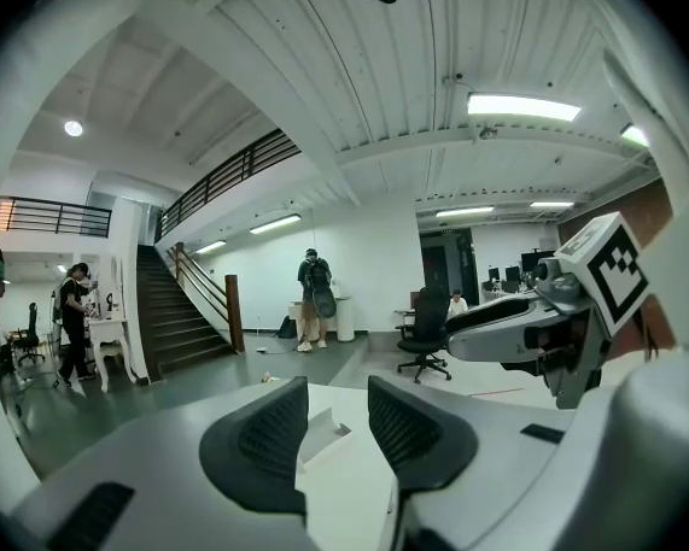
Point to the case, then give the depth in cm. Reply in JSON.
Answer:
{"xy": [322, 433], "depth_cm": 39.3}

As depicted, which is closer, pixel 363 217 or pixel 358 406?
pixel 358 406

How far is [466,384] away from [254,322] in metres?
4.184

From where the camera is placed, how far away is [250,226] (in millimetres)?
3876

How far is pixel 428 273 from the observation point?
5707 millimetres

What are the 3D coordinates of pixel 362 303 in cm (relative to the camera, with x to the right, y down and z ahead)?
(32.3, 49.1, 318.9)

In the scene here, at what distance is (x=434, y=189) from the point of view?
3.128 meters

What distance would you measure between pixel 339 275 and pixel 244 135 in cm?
468.4

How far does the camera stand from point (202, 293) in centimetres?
292.3

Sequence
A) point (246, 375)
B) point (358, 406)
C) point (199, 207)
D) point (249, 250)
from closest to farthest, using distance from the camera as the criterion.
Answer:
point (358, 406) → point (246, 375) → point (199, 207) → point (249, 250)

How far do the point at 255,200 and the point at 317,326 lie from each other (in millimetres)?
2248

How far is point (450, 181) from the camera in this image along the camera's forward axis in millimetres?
2801

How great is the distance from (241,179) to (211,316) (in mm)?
2909

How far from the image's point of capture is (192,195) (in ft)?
11.201

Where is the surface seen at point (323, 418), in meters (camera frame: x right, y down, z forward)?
(-0.054, 0.398, 0.419)

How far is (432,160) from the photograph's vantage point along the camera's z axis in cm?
227.7

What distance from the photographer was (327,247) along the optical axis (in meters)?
3.430

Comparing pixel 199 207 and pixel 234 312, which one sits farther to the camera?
pixel 199 207
